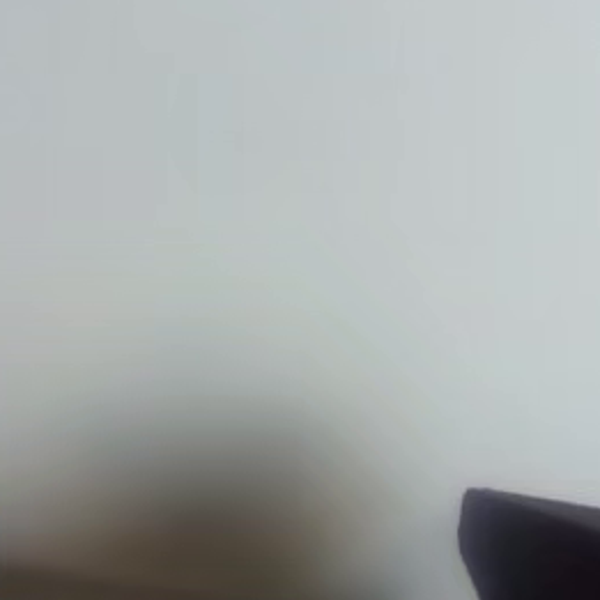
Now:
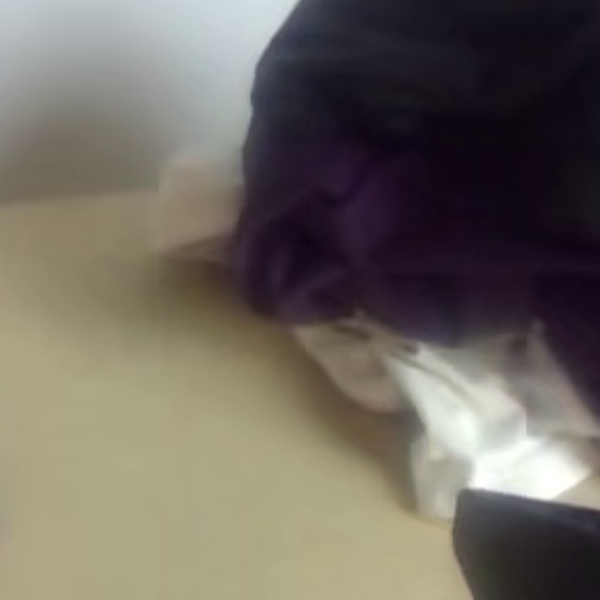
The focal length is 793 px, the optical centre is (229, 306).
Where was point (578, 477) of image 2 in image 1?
out of view
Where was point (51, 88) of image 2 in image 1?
[214, 481]
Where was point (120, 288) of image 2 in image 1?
out of view
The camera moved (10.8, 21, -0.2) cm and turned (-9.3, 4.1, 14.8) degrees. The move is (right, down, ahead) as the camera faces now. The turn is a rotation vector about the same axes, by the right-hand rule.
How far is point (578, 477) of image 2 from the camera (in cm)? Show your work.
Same point in image 1: out of view, so can't triangulate
Estimated depth ≈ 29.6 cm
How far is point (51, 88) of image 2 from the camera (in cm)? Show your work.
Same point in image 1: (214, 481)
Lens distortion: too large to triangulate
Estimated depth ≈ 59.2 cm
